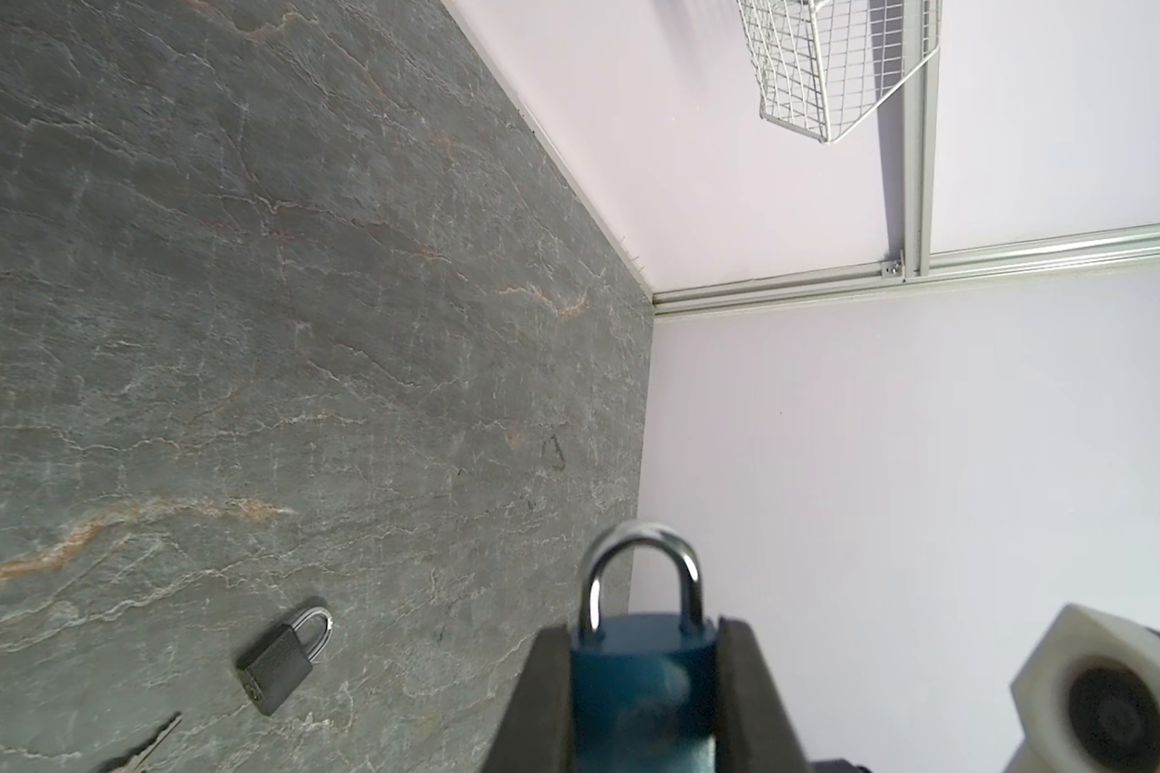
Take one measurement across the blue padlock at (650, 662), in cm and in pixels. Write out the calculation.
True span ≈ 2.2 cm
Opposite edges: (571, 662), (715, 662)
Span in pixels = 715 - 571 = 144 px
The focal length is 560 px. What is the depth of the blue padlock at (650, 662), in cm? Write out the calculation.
Distance = focal length * true span / span in pixels = 560 * 2.2 / 144 = 8.6 cm
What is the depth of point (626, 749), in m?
0.077
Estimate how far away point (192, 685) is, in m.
0.276
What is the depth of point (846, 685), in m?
0.658
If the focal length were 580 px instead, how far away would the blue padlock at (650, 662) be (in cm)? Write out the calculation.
Distance = focal length * true span / span in pixels = 580 * 2.2 / 144 = 8.9 cm
